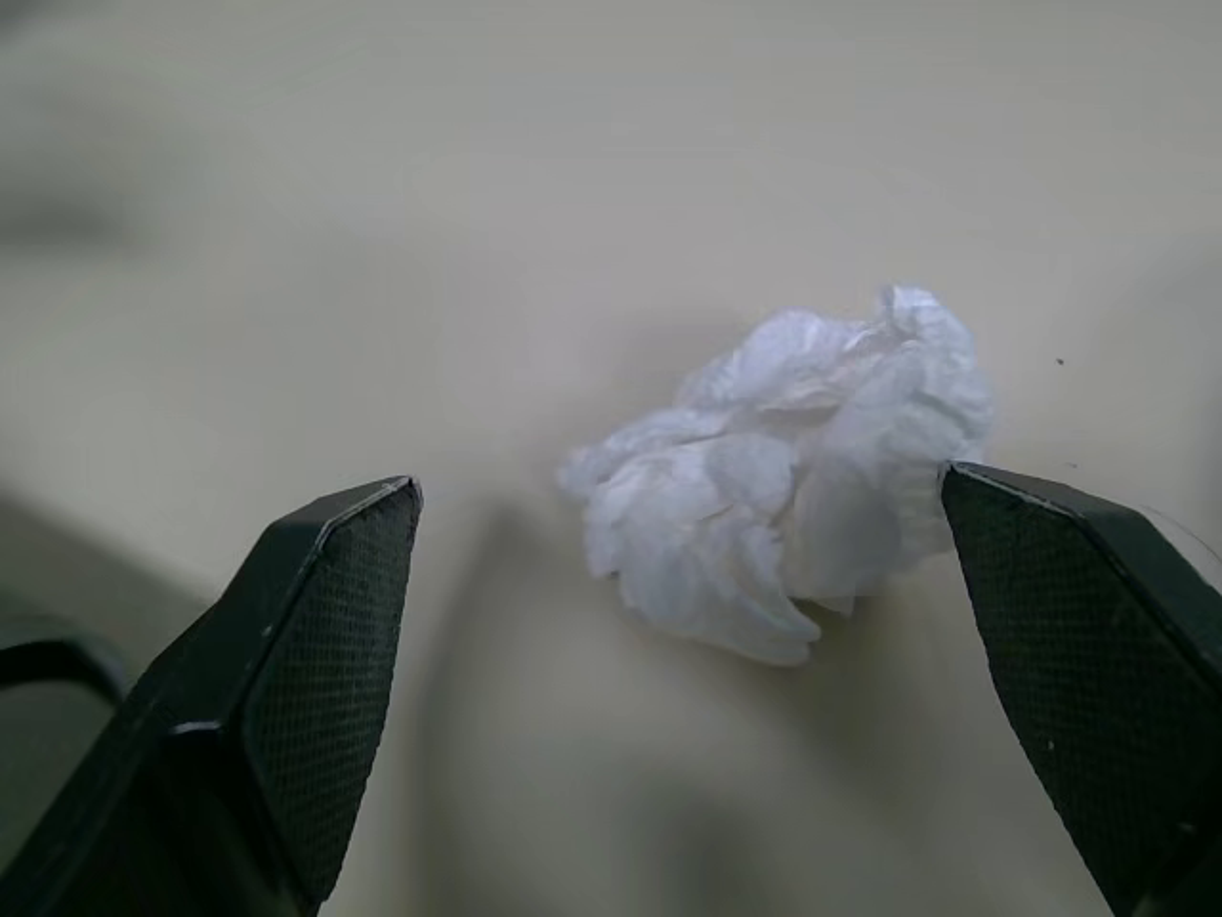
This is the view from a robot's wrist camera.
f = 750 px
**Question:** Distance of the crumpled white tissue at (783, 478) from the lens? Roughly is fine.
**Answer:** The crumpled white tissue at (783, 478) has a depth from the camera of 10 centimeters.

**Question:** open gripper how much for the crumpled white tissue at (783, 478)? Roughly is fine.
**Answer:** The estimated width of the crumpled white tissue at (783, 478) is 4 centimeters.

